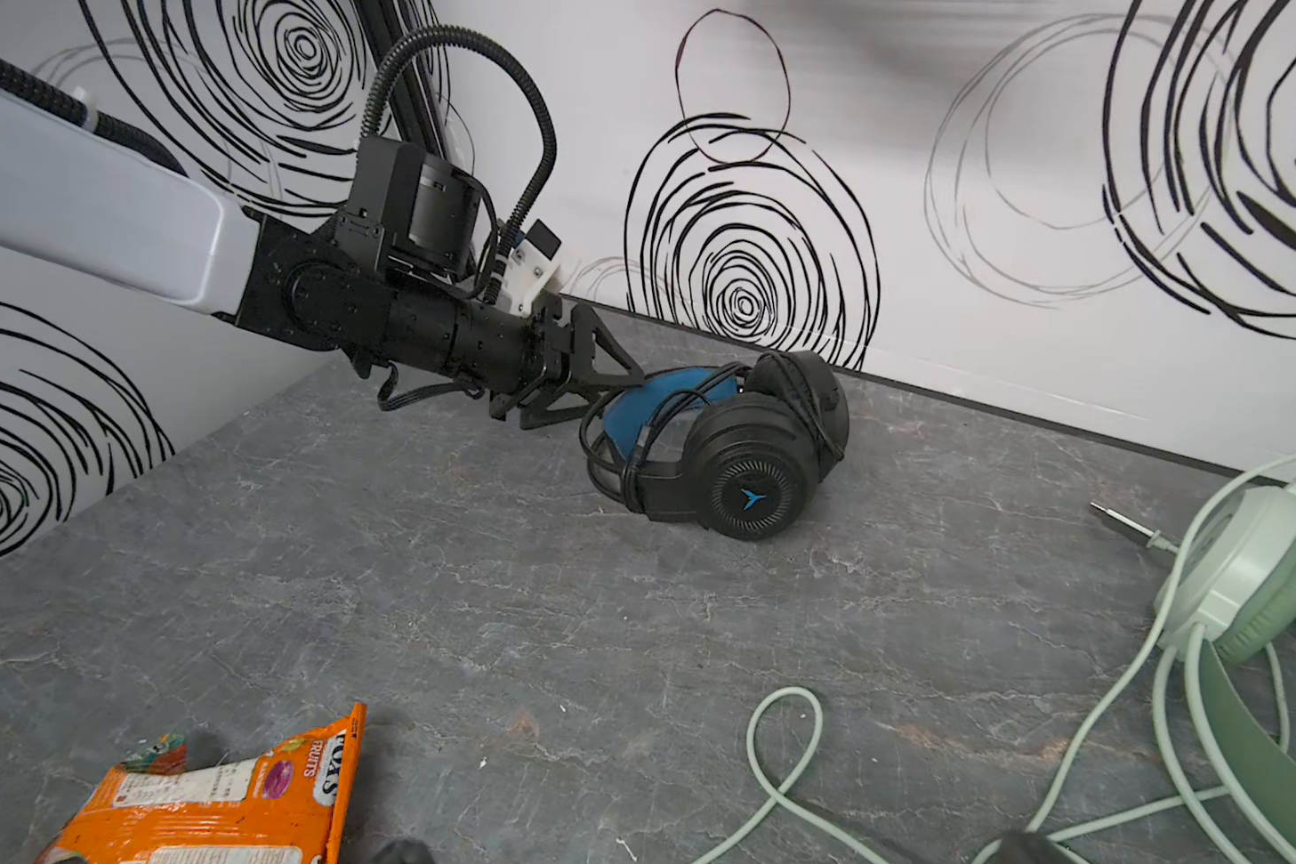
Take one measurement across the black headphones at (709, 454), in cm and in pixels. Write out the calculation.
Physical span ≈ 21.5 cm
Edges: (590, 479), (848, 427)
Span in pixels = √((848 − 590)² + (479 − 427)²) = 263 px
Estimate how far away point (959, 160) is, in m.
0.49
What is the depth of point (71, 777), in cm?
36.0
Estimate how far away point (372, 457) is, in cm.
55.1
